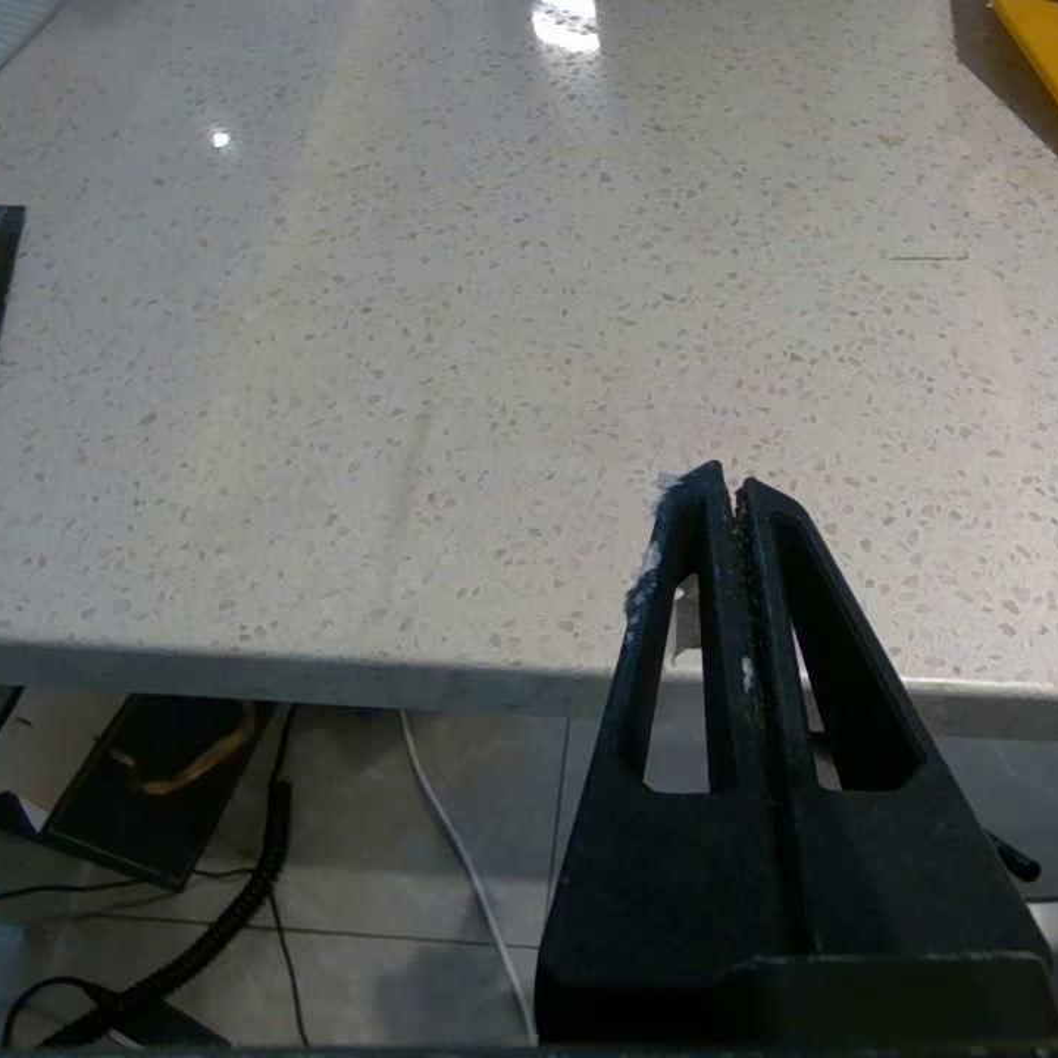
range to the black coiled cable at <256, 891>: 1.04 metres
